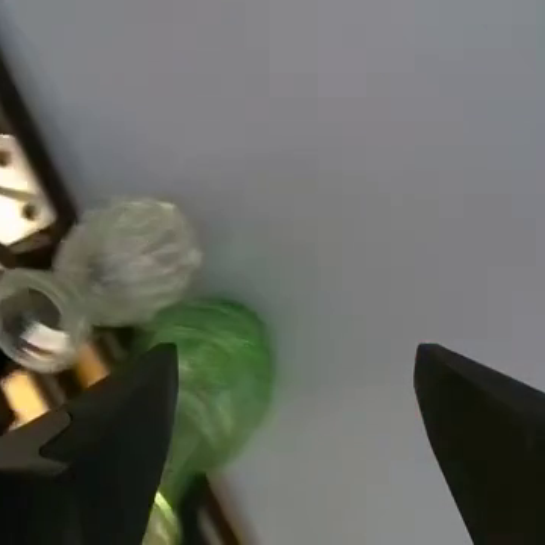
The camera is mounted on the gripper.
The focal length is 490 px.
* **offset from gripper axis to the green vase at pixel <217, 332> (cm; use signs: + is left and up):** 2.6, -5.2
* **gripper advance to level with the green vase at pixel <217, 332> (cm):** 12.1
